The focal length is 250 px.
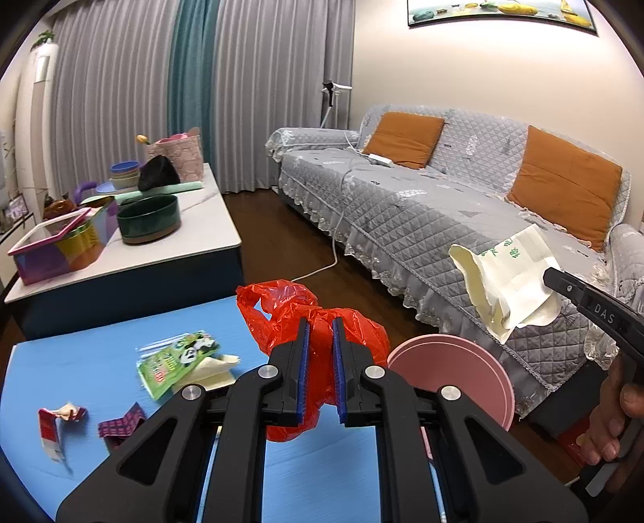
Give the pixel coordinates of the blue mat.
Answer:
(93,362)

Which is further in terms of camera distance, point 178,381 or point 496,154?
point 496,154

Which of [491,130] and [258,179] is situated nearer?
[491,130]

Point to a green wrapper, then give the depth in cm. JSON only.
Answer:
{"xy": [177, 362], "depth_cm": 26.0}

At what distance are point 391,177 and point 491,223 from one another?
0.515 metres

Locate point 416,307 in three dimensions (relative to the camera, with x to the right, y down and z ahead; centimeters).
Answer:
(31.5, 15.0, 78.0)

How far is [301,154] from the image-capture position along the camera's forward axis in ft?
4.844

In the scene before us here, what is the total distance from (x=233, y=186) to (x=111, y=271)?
1.968 metres

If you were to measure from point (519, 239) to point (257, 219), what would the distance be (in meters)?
1.561

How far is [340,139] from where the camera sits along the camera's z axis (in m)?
1.762

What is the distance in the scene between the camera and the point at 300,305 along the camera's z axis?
0.127m

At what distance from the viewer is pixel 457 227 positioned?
58.0cm

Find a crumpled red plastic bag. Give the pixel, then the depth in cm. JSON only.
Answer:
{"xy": [350, 322], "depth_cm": 12.8}

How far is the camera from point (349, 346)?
9.2 cm

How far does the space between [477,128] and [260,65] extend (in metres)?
1.798

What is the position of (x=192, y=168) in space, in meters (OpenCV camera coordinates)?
(-0.472, -0.342, 0.768)

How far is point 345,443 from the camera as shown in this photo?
0.728 ft

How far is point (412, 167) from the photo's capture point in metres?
1.256

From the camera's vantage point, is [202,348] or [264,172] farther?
[264,172]

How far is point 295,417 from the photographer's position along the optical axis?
62mm
